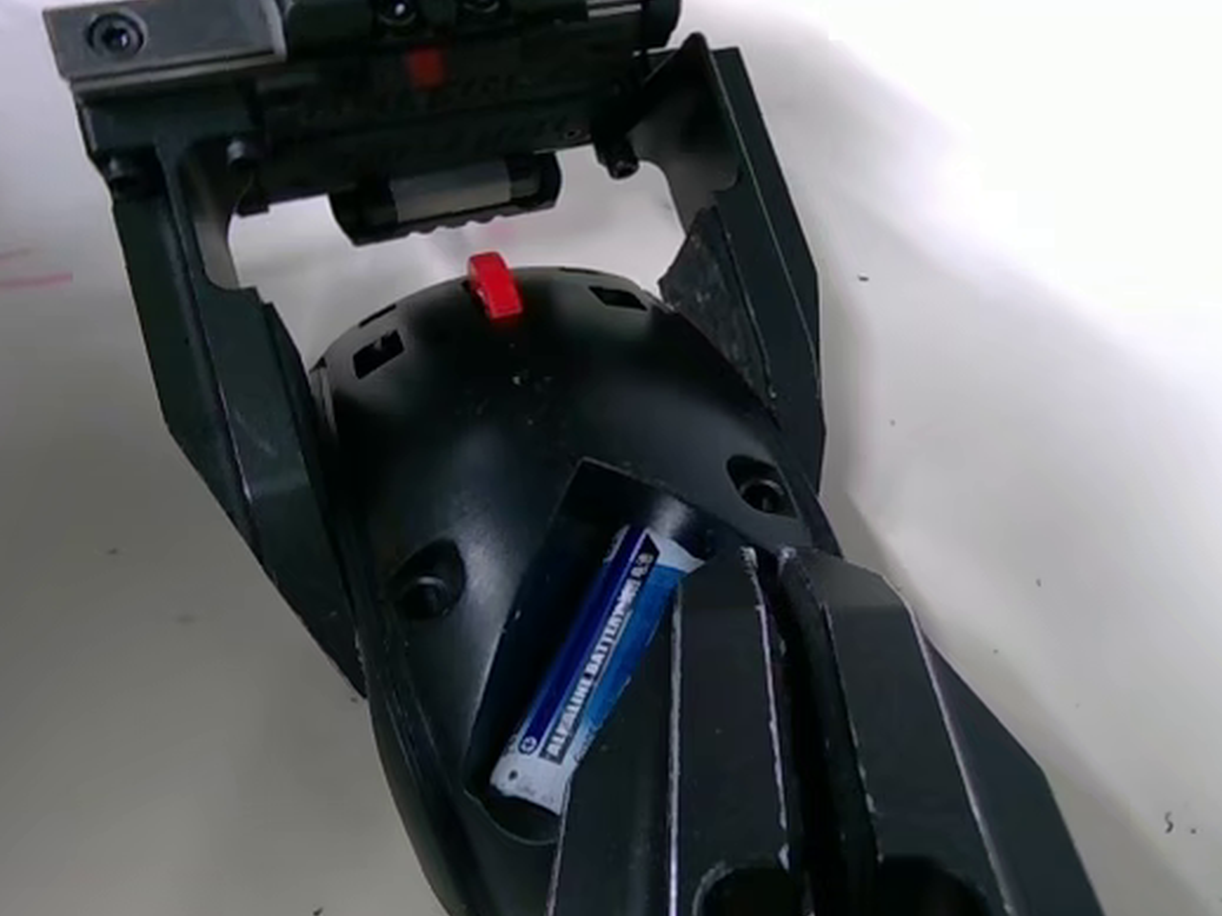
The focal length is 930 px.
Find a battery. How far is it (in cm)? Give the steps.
Position in the image: (589, 660)
Endpoints: (520, 796), (663, 539)
Size in pixels = √((663 - 520)² + (796 - 539)²) = 294 px
Actual size ≈ 3.2 cm
Distance = focal length × actual size / size in pixels = 930 × 3.2 / 294 = 10.1 cm
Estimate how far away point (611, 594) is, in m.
0.102
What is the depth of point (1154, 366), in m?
0.166
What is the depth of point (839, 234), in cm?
18.5
